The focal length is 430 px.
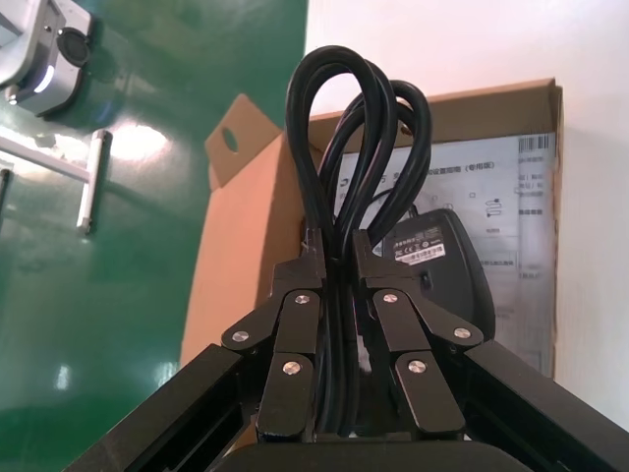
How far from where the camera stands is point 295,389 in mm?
89

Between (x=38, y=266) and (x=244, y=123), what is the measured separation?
2.022 m

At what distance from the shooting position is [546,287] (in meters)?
0.243

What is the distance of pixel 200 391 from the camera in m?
0.091

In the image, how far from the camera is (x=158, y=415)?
0.086m

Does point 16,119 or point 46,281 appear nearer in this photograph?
point 46,281

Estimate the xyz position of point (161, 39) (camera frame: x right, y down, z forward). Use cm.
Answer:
(-71.1, -91.2, 198.3)

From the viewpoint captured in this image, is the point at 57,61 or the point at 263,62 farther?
the point at 57,61

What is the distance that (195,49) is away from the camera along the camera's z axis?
1.845m

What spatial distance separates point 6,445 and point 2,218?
115.1 cm

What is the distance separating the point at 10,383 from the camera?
1.846 metres

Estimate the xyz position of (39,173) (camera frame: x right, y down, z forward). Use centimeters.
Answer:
(-141.5, -32.1, 217.8)

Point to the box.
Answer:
(232,236)

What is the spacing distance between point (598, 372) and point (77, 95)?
2538 millimetres

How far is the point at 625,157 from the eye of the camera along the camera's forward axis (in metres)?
0.244

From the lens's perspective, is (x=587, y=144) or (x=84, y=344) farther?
(x=84, y=344)

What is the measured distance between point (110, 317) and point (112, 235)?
345 mm

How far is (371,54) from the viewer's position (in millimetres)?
362
